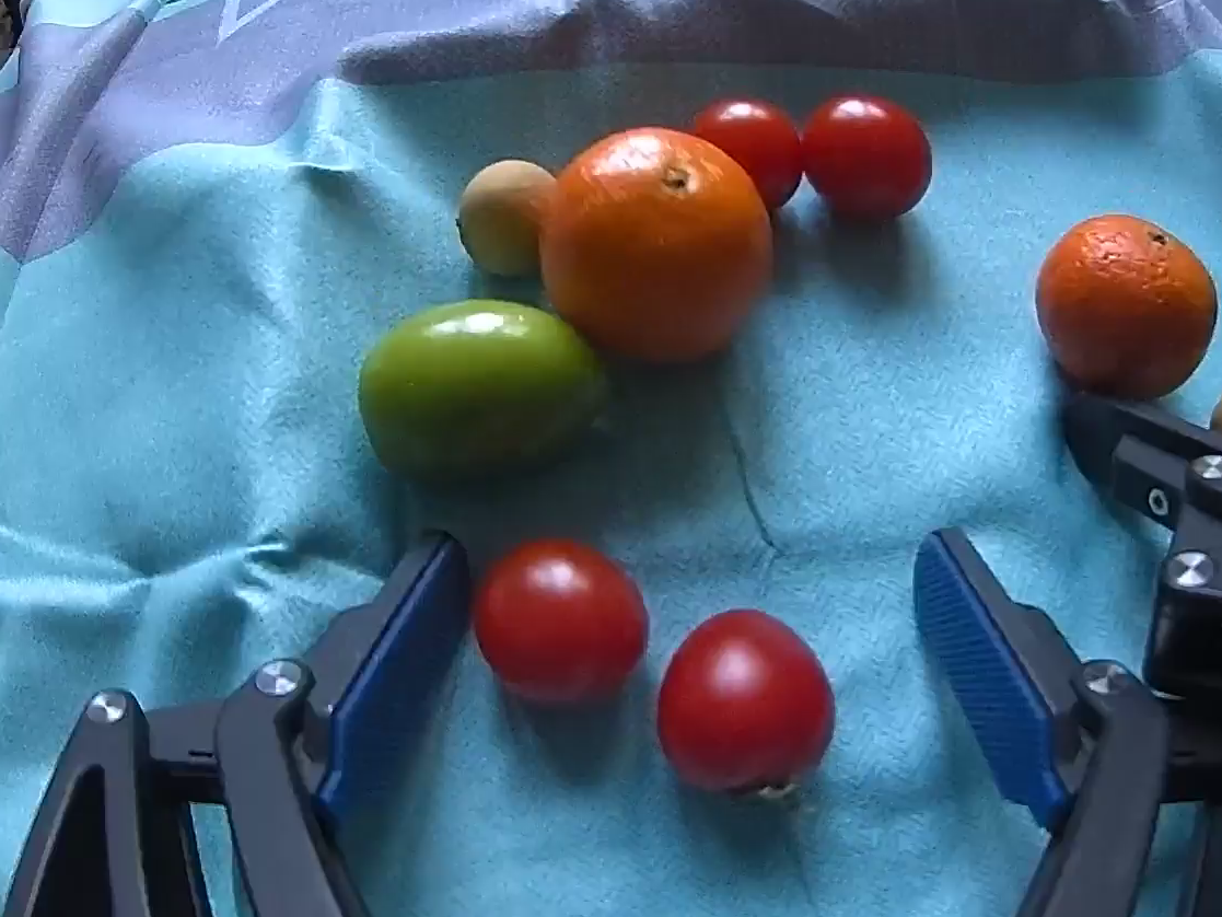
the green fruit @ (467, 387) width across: 3.0 centimeters.
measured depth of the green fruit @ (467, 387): 10.6 centimeters.
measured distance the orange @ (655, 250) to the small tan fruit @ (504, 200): 3.8 centimeters.
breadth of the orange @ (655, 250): 4.2 centimeters.
